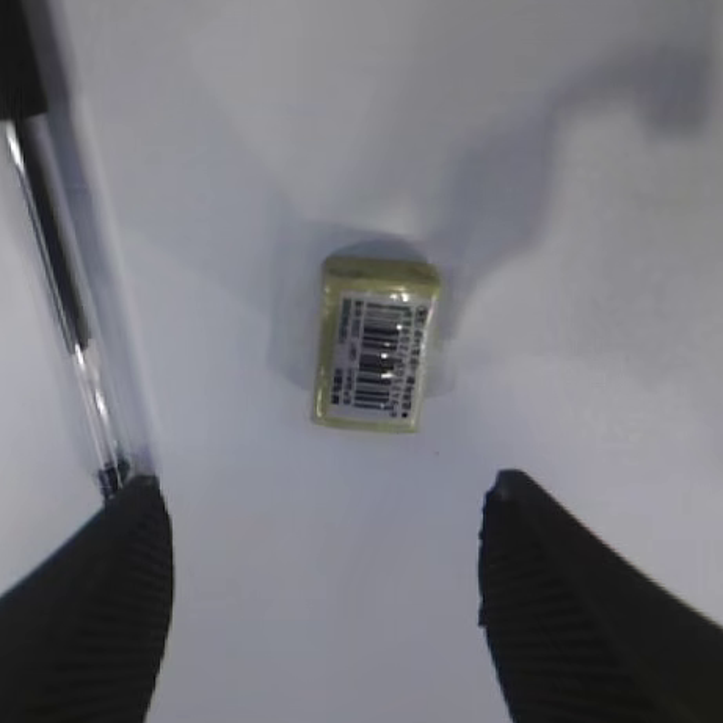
How much approach distance remains between the fingertips and the eraser located at (375, 361)?
around 31 mm
Lateral offset direction of the eraser located at (375, 361) relative to the TCP: left or right?
right
Along the gripper frame's vertical axis, how far is the eraser located at (375, 361) from where the gripper points?
up: 8 mm
